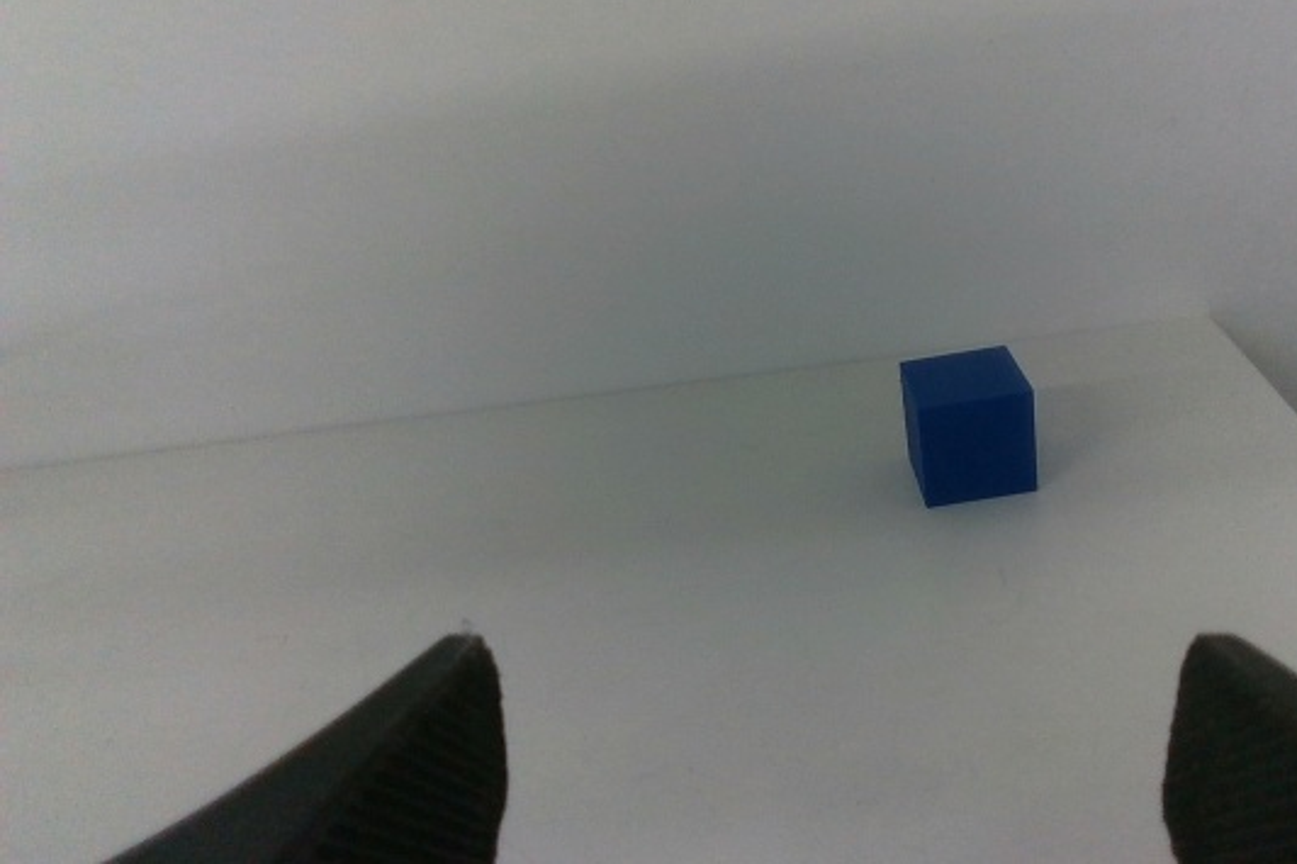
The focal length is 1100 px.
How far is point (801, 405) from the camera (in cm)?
61.2
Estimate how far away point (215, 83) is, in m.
0.59
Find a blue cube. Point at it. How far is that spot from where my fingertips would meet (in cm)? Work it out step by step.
Where the fingertips would meet: pixel (840, 717), depth ~ 11.9 cm
Blue cube: pixel (972, 427), depth ~ 47.1 cm
Ahead = object depth - fingertip depth = 47.1 - 11.9 = 35.2 cm
Right of the fingertips ~ 7.6 cm
Down from the fingertips ~ -3.0 cm
Straight-line distance = sqrt(ahead**2 + right**2 + down**2) = sqrt(35.2**2 + 7.6**2 + (-3.0)**2) = 36.1 cm
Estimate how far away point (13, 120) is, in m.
0.59
